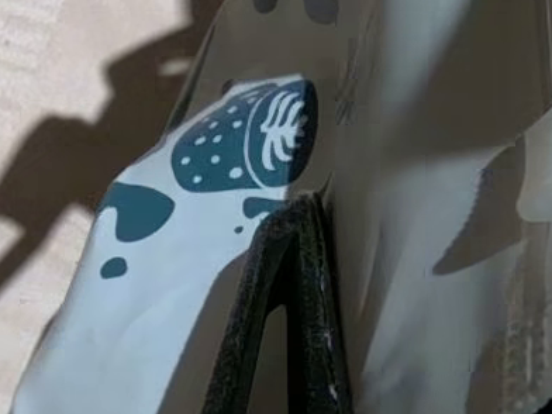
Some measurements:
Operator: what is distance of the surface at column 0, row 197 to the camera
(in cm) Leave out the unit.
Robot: 22.6
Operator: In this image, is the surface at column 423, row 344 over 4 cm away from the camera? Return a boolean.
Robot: true
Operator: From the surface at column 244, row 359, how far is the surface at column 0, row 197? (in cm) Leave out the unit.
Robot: 14.9
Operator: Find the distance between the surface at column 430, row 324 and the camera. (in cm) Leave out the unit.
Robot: 8.4
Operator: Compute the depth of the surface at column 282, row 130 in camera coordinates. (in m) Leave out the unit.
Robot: 0.139
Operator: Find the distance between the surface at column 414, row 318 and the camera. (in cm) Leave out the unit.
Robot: 8.6
